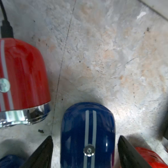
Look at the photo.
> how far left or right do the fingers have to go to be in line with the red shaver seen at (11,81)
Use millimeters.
59 millimeters to the left
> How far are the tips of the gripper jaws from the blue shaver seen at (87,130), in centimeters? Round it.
About 2 centimeters
